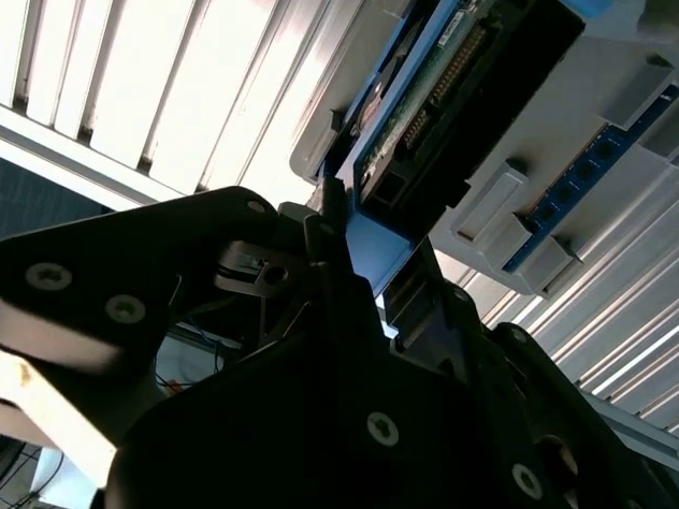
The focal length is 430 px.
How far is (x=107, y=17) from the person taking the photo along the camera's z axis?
232mm

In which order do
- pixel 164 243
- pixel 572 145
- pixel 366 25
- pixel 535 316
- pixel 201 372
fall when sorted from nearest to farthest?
pixel 164 243
pixel 366 25
pixel 572 145
pixel 535 316
pixel 201 372

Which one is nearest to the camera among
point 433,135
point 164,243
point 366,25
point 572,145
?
point 164,243

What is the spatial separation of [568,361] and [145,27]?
39.7 centimetres

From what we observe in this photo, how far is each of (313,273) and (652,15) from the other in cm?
11.6

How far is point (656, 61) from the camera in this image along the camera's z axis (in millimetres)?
234

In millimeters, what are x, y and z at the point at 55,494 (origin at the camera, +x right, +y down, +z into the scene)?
(-1156, 978, 1713)

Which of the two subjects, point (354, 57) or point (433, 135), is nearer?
point (433, 135)

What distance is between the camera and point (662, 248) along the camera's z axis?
304mm

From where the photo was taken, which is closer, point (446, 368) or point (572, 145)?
point (446, 368)

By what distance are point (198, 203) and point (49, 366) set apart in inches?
1.83

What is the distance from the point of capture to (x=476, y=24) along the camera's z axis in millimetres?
99

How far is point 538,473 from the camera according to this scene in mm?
66

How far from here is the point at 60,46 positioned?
0.241 m

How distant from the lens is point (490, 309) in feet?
1.100

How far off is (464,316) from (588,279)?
0.864ft

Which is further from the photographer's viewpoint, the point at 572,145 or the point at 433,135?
the point at 572,145

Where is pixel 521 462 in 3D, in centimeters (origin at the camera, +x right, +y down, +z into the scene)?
(2.8, 3.2, 6.6)

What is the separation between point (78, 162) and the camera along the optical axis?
0.280m

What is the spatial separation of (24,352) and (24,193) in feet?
4.128

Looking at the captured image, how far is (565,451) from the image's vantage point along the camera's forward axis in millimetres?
89

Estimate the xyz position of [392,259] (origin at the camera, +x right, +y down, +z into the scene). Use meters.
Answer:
(0.016, 0.001, 0.131)

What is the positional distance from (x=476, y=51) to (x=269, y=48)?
0.565ft
